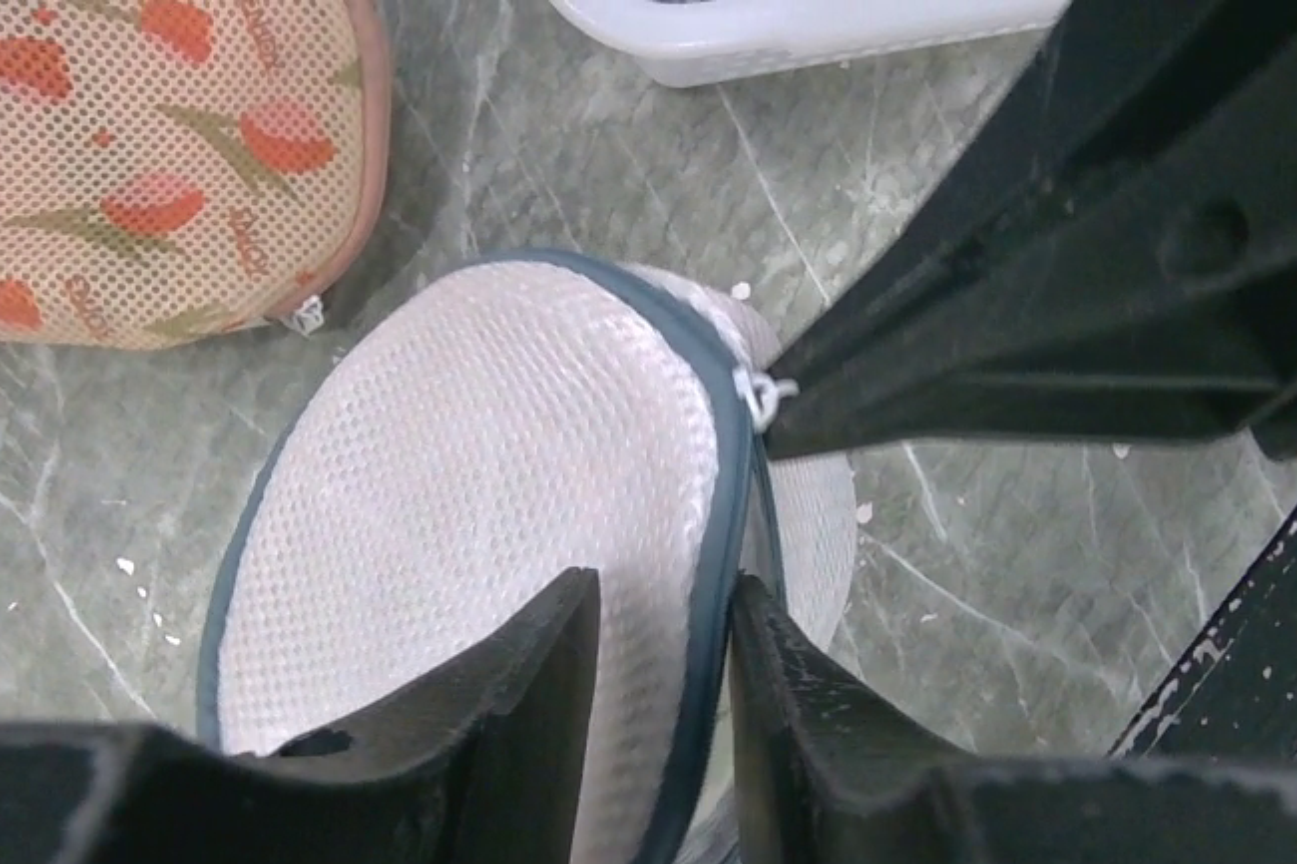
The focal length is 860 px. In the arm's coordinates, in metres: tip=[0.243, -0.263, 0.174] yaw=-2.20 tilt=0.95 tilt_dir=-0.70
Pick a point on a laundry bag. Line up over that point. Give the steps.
Laundry bag: pixel (120, 150)
Spot straight below the gripper: (662, 585)
Offset right in the image: about -0.166 m
Offset up in the image: about 0.126 m
Image right, in the arm's axes = (cos(yaw), sin(yaw)) = (cos(-2.20), sin(-2.20)) = (-0.589, -0.808)
Image up, in the arm's axes = (-sin(yaw), cos(yaw)) = (0.808, -0.589)
Move = offset right * image right + offset up * image up = -0.166 * (-0.589, -0.808) + 0.126 * (0.808, -0.589) = (0.200, 0.060) m
New position = tip + move = (0.243, -0.263) + (0.200, 0.060) = (0.443, -0.203) m
Distance to move = sqrt(0.200^2 + 0.060^2) = 0.209 m
Lined up already (within 0.02 m)? 0.209 >= 0.02, so no
